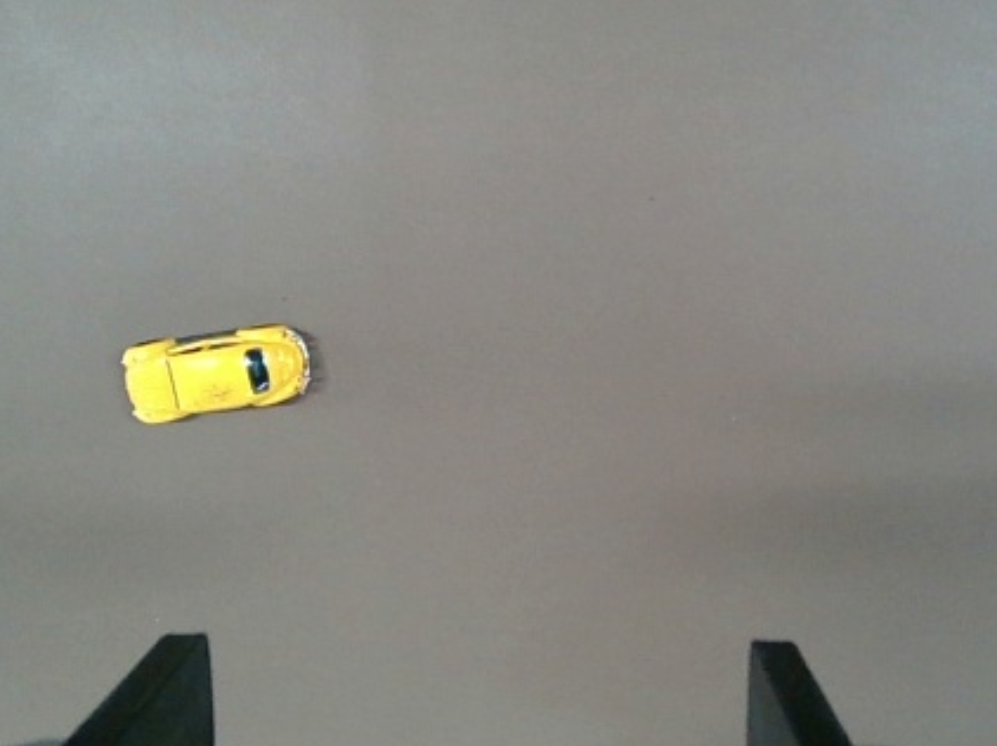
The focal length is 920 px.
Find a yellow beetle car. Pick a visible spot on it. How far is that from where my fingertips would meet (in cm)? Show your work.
Where the fingertips would meet: at (489, 659), depth ≈ 16.4 cm
Yellow beetle car: at (242, 369), depth ≈ 52.3 cm
Ahead = object depth - fingertip depth = 52.3 - 16.4 = 35.9 cm
Right of the fingertips ≈ -16.5 cm
Down from the fingertips ≈ -3.5 cm
Total distance = √(ahead² + right² + down²) = √(35.9² + (-16.5)² + (-3.5)²) = 39.7 cm
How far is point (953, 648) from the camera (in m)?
0.581
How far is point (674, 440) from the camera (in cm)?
56.1
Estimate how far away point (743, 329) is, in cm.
55.1
